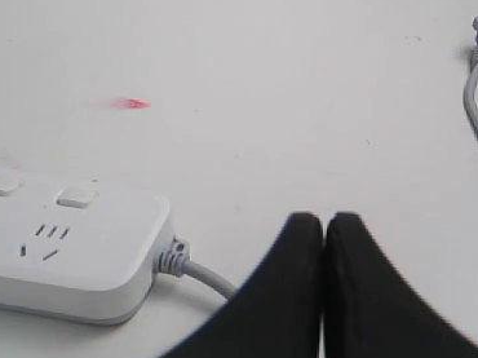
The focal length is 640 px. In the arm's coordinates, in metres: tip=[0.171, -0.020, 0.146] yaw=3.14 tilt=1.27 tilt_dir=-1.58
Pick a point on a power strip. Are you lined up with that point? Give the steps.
Power strip: pixel (26, 243)
Going straight down, the gripper lands: below the image
Error right in the image ~ -0.129 m
Error up in the image ~ 0.127 m
Image right, in the arm's axes = (cos(yaw), sin(yaw)) = (cos(3.14), sin(3.14)) = (-1.000, 0.002)
Image up, in the arm's axes = (-sin(yaw), cos(yaw)) = (-0.002, -1.000)
Move = error right * image right + error up * image up = -0.129 * (-1.000, 0.002) + 0.127 * (-0.002, -1.000) = (0.129, -0.127) m
New position = tip + move = (0.171, -0.020) + (0.129, -0.127) = (0.300, -0.147) m
Length of the move = sqrt(0.129**2 + (-0.127)**2) = 0.181 m
Lined up (within 0.02 m)? 0.181 >= 0.02, so no
